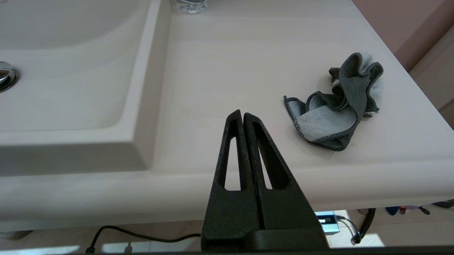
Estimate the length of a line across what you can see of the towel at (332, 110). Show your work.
Physical span ≈ 10.6 cm
Edge pixels: (298, 132), (374, 85)
Span in pixels = √((374 - 298)² + (132 - 85)²) = 89 px
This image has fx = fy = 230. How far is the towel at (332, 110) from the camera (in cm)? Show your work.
Depth = focal length · physical span / span in pixels = 230 · 10.6 / 89 = 27.4 cm
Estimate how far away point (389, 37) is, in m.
0.676
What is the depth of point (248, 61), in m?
0.361
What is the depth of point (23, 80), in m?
0.394
